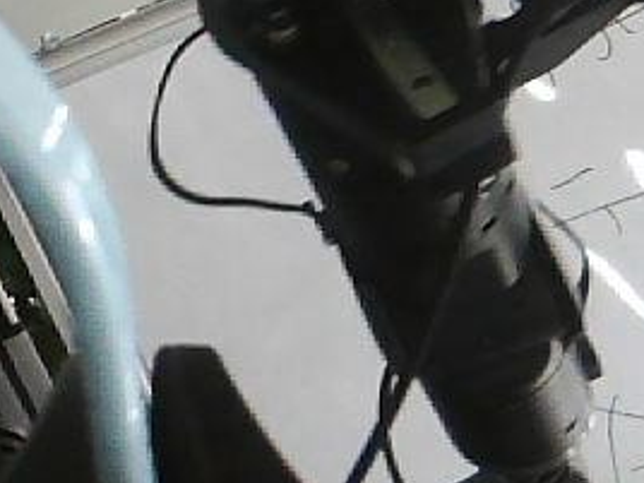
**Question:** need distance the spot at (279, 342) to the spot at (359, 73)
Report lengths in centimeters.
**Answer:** approximately 97 cm

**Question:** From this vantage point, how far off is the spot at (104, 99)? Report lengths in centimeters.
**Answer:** approximately 118 cm

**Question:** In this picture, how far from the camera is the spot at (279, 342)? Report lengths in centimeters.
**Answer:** approximately 129 cm

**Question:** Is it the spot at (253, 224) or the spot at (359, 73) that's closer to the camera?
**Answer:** the spot at (359, 73)

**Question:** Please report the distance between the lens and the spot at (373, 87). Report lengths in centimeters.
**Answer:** approximately 33 cm

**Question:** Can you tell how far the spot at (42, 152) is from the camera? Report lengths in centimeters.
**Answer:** approximately 9 cm

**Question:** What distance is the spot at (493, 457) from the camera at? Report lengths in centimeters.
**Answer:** approximately 50 cm

